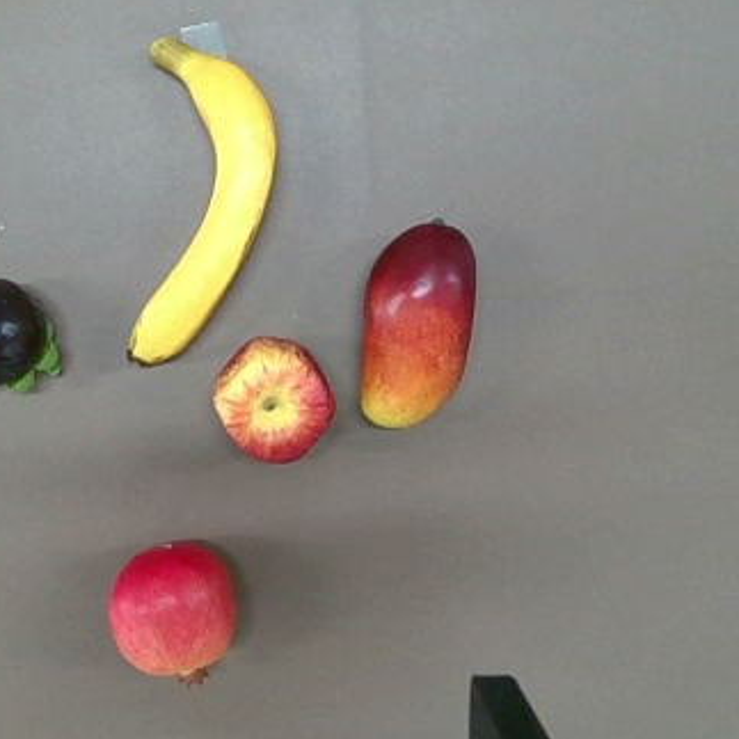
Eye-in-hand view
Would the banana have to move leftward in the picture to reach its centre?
no
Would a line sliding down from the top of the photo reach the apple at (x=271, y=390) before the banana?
no
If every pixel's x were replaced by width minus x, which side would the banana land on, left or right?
right
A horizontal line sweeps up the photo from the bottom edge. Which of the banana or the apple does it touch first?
the apple
